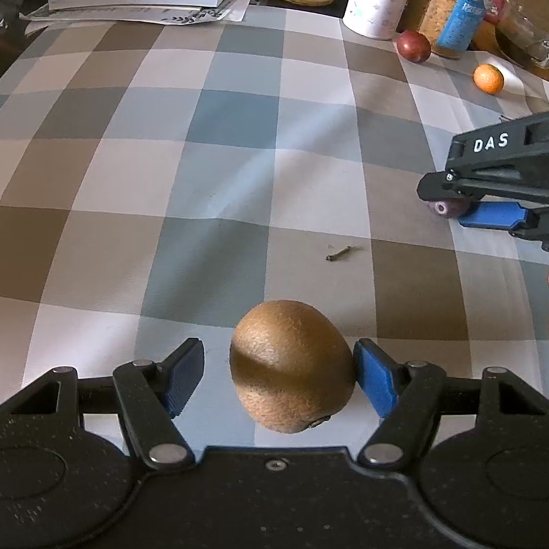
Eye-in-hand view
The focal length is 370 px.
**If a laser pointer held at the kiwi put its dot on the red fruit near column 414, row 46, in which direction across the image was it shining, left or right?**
Right.

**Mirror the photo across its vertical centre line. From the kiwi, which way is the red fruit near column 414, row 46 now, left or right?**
Left.

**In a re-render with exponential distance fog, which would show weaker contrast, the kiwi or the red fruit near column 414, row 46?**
The red fruit.

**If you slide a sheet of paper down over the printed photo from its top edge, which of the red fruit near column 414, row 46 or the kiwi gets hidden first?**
The red fruit.

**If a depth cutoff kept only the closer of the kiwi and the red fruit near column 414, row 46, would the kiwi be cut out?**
No.

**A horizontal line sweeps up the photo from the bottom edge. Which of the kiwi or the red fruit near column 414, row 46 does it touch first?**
The kiwi.

